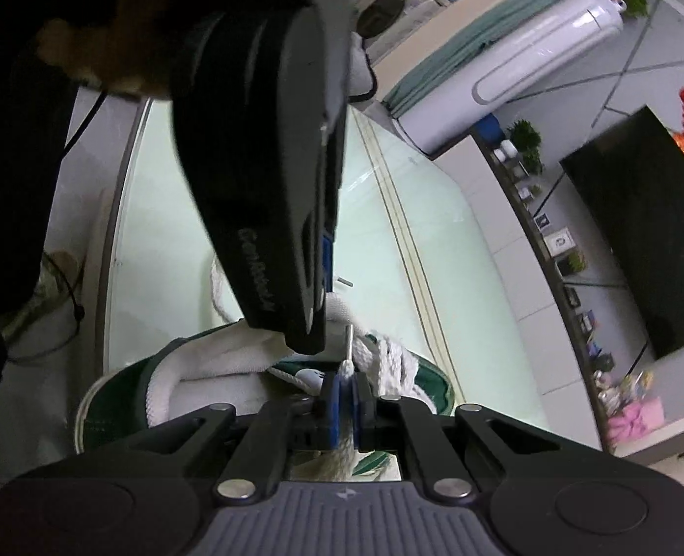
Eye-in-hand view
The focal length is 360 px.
Say the depth of point (x=506, y=364). Give it in m. 0.53
Find which of point (x=504, y=107) and point (x=535, y=19) lies farther from the camera. point (x=504, y=107)
How far from the camera would you say point (x=567, y=411) is? Give it in m. 1.51
From the camera, how far is point (x=537, y=38)? Give it in m. 1.73
